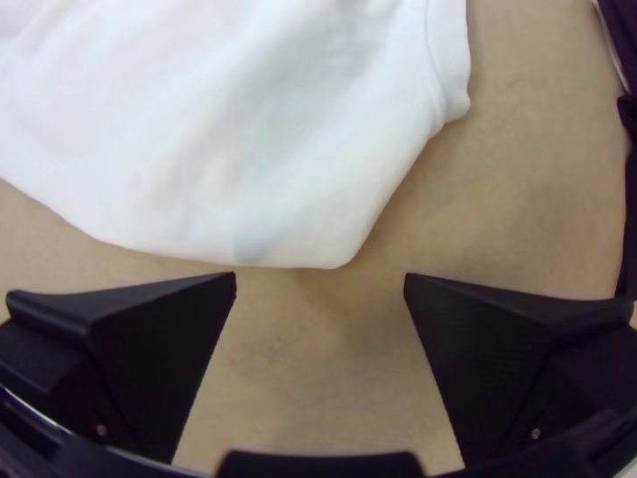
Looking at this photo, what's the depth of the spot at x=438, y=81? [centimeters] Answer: 11.1 centimeters.
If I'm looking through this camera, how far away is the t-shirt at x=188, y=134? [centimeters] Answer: 11.0 centimeters.
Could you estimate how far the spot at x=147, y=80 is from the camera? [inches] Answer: 4.4 inches.
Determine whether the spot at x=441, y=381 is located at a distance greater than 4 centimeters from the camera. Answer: Yes.
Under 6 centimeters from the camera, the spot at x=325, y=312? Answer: No.
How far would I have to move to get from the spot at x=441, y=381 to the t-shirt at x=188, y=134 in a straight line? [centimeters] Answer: 13.0 centimeters.
